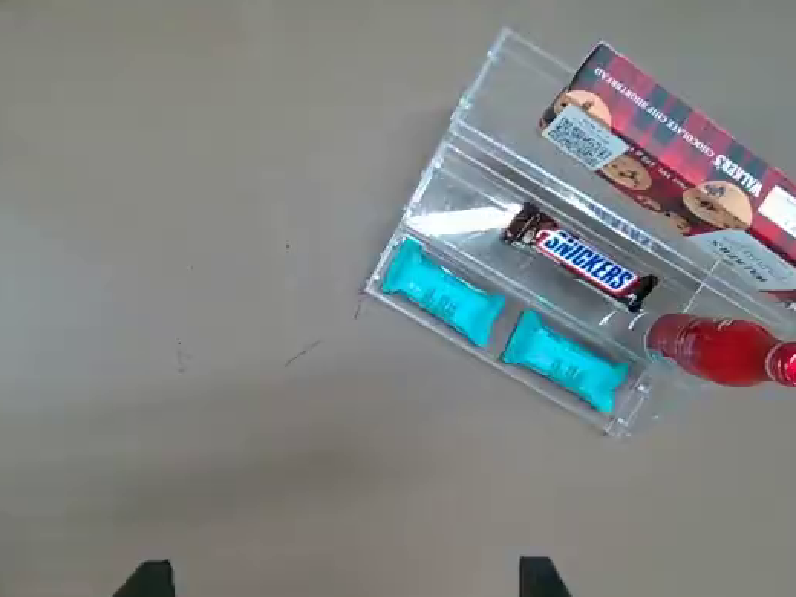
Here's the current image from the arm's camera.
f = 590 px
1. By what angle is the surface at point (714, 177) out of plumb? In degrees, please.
89 degrees.
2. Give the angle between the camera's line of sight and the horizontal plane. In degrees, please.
89 degrees.
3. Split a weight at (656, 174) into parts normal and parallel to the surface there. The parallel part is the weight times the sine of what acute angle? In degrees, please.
87 degrees.
